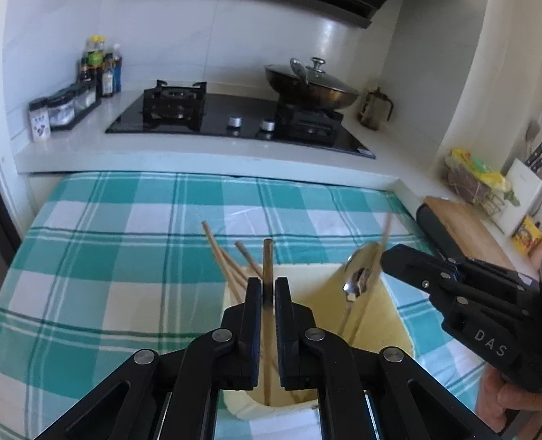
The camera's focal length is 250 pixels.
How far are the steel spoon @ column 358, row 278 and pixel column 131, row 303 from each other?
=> In the real scene, the steel spoon @ column 358, row 278 and pixel column 131, row 303 are separated by 278 mm, point to point.
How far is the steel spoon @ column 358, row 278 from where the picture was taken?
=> Seen from the camera, the steel spoon @ column 358, row 278 lies at a depth of 241 mm.
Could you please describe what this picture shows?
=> A black gripper holds a wooden chopstick over a pale yellow container of utensils on a teal checked tablecloth, with a gas stove and a covered wok on the counter behind.
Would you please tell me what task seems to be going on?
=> Handling chopsticks at a utensil holder
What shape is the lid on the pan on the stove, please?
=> The lid is round and domed.
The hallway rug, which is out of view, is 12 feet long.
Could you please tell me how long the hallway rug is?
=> The hallway rug is 12 feet long.
